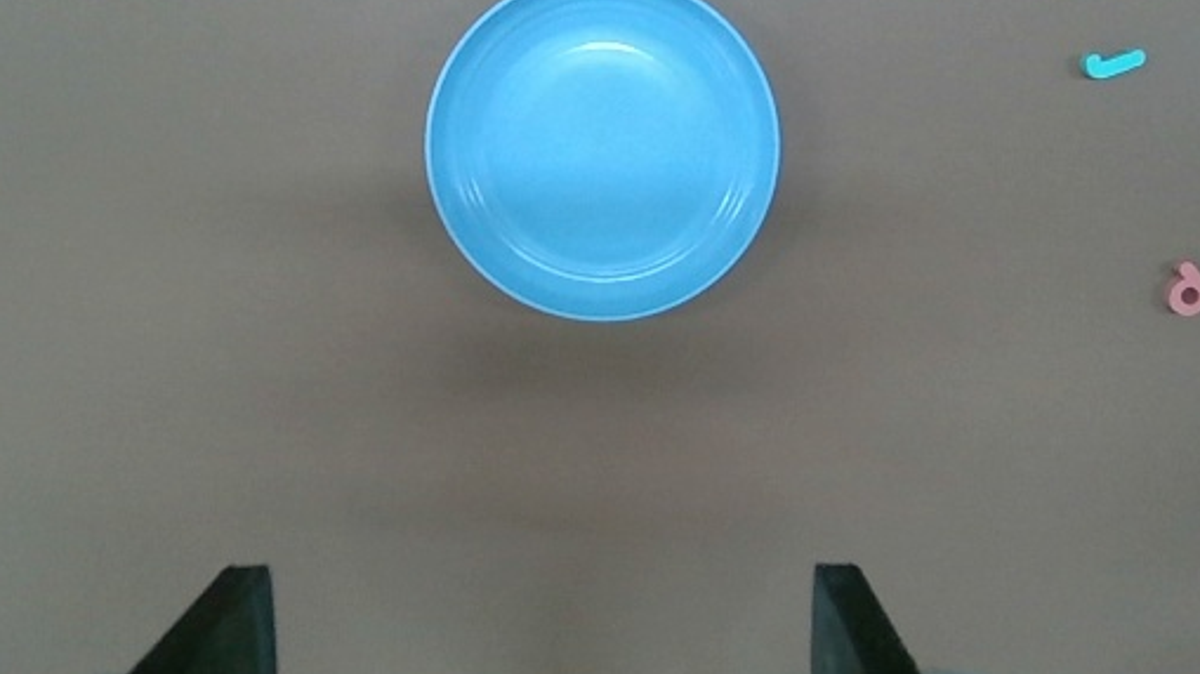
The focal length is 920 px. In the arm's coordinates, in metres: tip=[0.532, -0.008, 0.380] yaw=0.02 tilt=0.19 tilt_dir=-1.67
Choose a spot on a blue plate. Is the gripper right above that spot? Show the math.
Blue plate: at (604, 128)
Spot straight below the gripper: (599, 164)
Gap right in the image ~ 0.003 m
Gap up in the image ~ 0.021 m
Image right, in the arm's axes = (cos(yaw), sin(yaw)) = (cos(0.02), sin(0.02)) = (1.000, 0.020)
Image up, in the arm's axes = (-sin(yaw), cos(yaw)) = (-0.020, 1.000)
Move = gap right * image right + gap up * image up = 0.003 * (1.000, 0.020) + 0.021 * (-0.020, 1.000) = (0.003, 0.021) m
New position = tip + move = (0.532, -0.008) + (0.003, 0.021) = (0.535, 0.013) m
Distance to move = sqrt(0.003**2 + 0.021**2) = 0.021 m
Lined up (within 0.02 m)? 0.021 >= 0.02, so no
